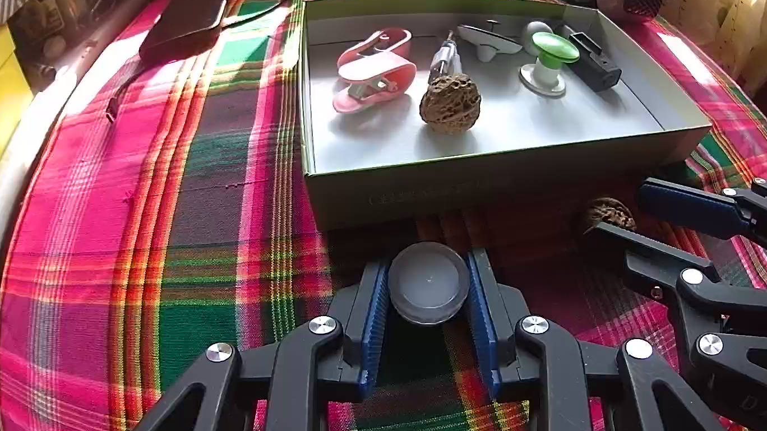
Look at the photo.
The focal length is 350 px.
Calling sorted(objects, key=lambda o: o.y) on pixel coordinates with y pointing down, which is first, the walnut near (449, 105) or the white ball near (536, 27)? the white ball
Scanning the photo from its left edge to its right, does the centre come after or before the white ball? before
